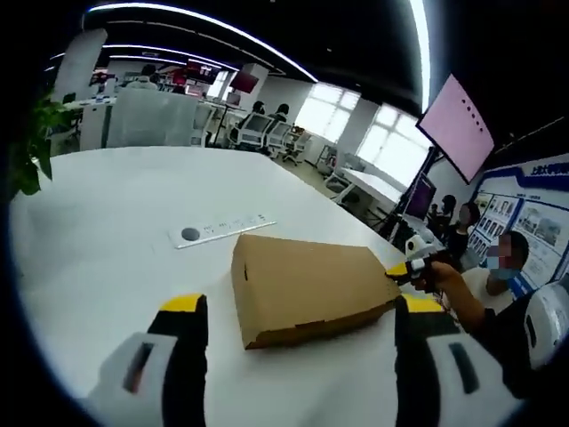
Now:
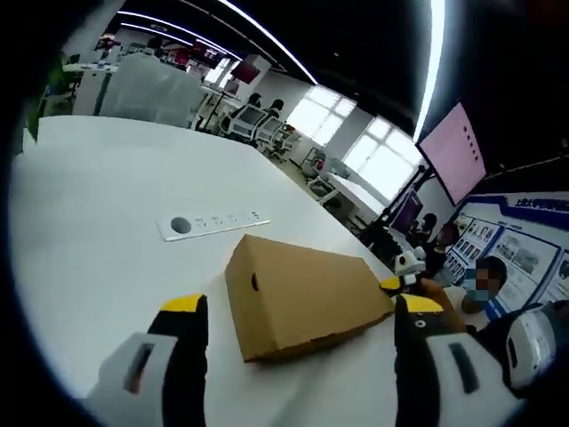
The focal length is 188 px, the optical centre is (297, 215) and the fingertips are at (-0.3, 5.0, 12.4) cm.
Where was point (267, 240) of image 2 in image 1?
[264, 238]
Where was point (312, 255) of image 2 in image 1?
[314, 248]
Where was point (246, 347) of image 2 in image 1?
[248, 336]
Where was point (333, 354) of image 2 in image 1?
[336, 341]
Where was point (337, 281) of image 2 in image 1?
[339, 271]
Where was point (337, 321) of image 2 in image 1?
[331, 308]
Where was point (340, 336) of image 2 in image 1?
[336, 323]
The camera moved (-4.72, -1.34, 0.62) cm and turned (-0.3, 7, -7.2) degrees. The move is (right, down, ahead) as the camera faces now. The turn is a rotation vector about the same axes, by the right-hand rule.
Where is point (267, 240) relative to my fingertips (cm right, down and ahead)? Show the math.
Same point in image 1: (264, 238)
Lens distortion: small
With the camera's turn undone = (264, 238) rotated by (0.3, -7, 7.2) degrees = (237, 232)
Parallax in x = 237 - 267 = -30 px
Pixels from centre = 237 - 297 = -60 px
Depth = (focal length × move right - pixels from centre × move ahead) / parallax = (188 × (-4.72) - (-60) × 0.62) / (-30) = (-887.36 - (-37.2)) / (-30) = -850.16 / (-30) = 28.3 cm
Right of the camera ≈ -4.7 cm
Down from the camera ≈ 3.8 cm
Offset = (right, down, depth) - fingertips = (-4.7, 3.8, 28.3) - (-0.3, 5.0, 12.4) = (-4.4, -1.2, 15.9) cm
Is that point where the fingertips would close? no
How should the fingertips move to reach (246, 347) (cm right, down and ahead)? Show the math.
Same point in image 1: (248, 336)
Lens distortion: too large to triangulate
Depth ≈ 18.7 cm
Right of the camera ≈ -6.4 cm
Down from the camera ≈ 16.5 cm
Offset = (right, down, depth) - fingertips = (-6.4, 16.5, 18.7) - (-0.3, 5.0, 12.4) = (-6.1, 11.5, 6.3) cm
Is that point where the fingertips would close? no
